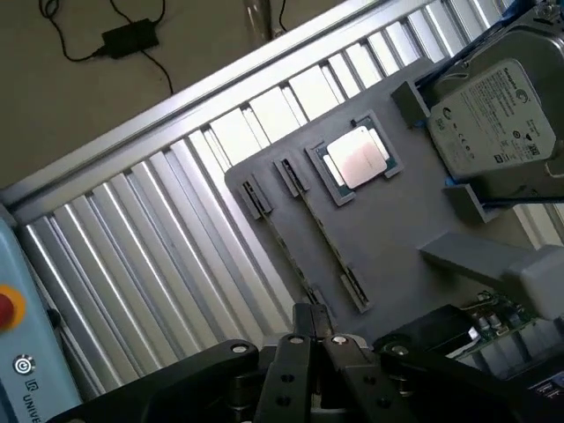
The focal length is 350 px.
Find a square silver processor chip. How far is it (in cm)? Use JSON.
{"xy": [359, 159], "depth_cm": 28.6}
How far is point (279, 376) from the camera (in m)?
0.086
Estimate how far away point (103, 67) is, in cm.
113.5
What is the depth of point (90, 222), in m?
0.311
